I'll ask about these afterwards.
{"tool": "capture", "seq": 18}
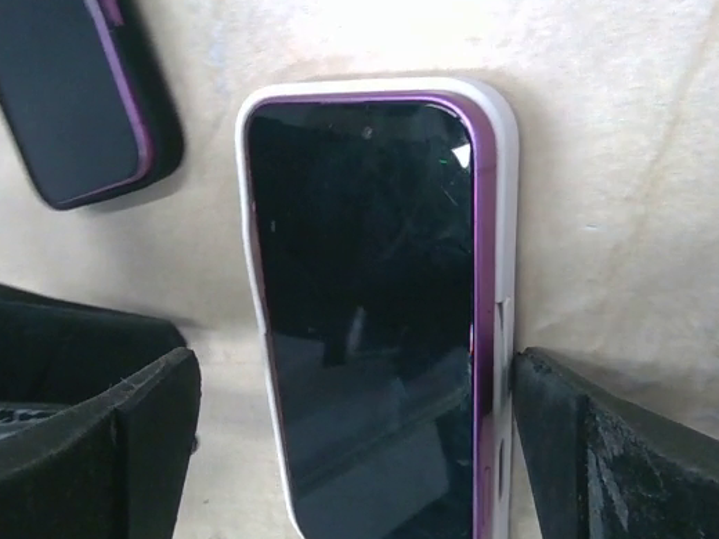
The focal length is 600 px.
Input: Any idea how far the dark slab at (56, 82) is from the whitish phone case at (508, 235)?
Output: About 15 cm.
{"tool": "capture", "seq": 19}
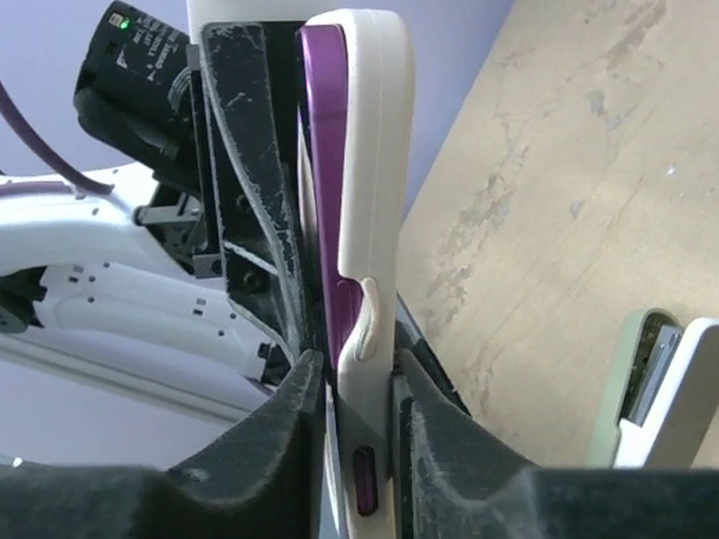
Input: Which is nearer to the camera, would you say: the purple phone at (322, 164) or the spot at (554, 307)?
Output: The purple phone at (322, 164).
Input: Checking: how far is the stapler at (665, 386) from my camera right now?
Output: About 28 cm.
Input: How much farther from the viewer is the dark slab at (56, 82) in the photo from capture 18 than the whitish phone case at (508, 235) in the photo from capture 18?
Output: About 6 cm.
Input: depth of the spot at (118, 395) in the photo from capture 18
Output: About 11 cm.
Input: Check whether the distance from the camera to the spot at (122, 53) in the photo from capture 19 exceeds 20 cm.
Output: Yes.
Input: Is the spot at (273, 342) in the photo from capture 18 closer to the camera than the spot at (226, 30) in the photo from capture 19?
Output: Yes.
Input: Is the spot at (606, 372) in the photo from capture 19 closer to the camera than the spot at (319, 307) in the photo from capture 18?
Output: No.
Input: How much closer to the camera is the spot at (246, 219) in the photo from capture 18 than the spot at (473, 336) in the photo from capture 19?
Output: 35 cm.
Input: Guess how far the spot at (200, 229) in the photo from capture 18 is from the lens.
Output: About 20 cm.
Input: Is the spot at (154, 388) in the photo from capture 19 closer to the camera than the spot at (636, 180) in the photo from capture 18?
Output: No.
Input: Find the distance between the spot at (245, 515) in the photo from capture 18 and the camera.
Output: About 24 cm.
